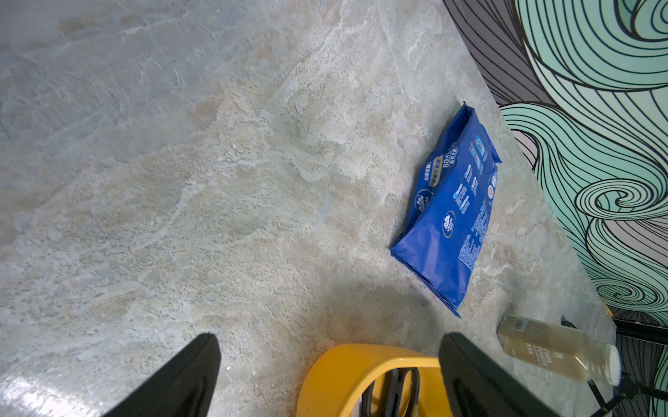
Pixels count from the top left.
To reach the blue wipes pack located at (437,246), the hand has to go right.
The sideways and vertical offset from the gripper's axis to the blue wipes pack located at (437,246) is 11 cm right and 5 cm down.
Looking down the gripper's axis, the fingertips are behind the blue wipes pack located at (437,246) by 14 cm.
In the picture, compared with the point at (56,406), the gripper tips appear higher.
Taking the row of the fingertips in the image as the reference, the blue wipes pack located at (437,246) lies above it.
